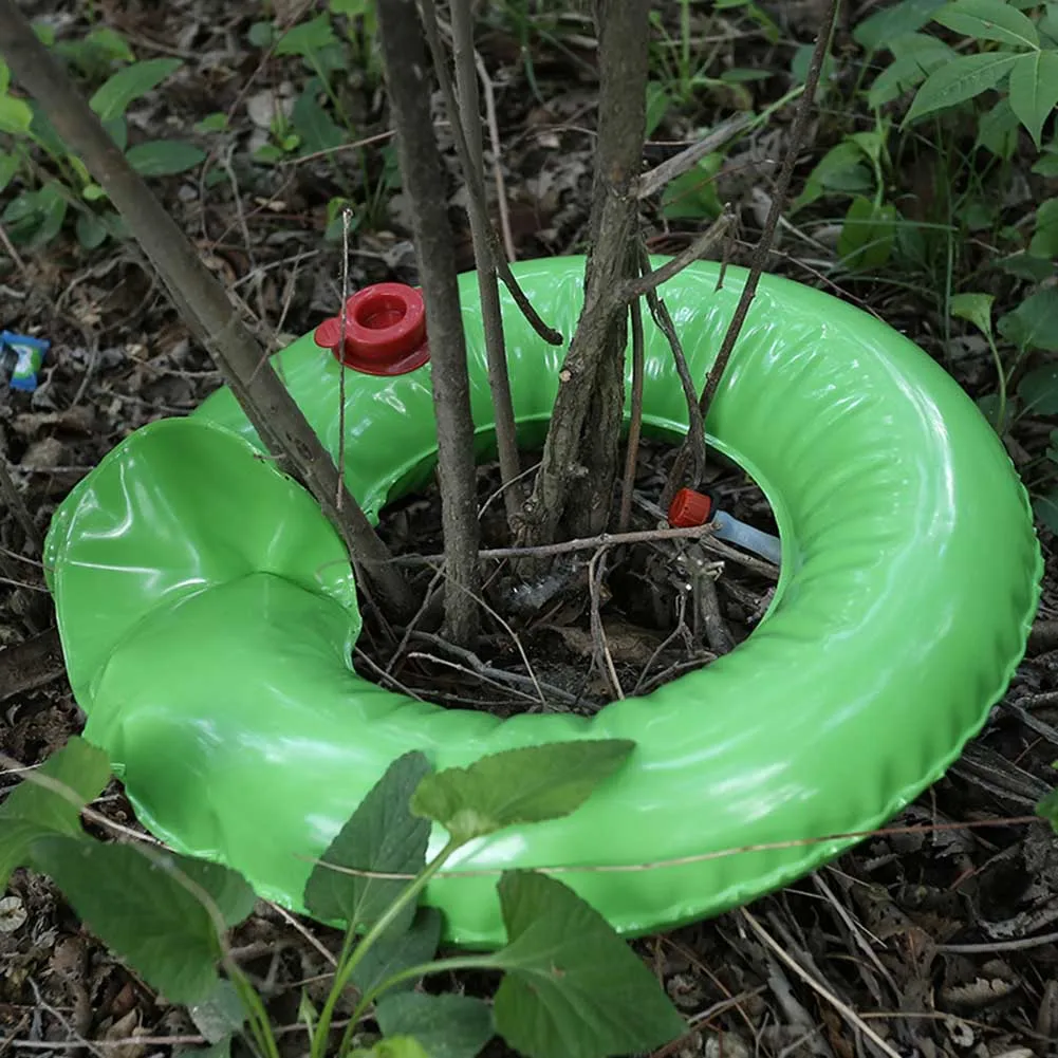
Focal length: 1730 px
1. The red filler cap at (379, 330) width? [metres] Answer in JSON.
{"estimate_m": 0.08}
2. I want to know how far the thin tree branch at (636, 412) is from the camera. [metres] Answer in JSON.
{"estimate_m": 1.38}
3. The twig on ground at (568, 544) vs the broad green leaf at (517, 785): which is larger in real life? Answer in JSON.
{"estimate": "twig on ground"}
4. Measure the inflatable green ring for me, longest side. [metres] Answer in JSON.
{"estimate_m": 0.73}
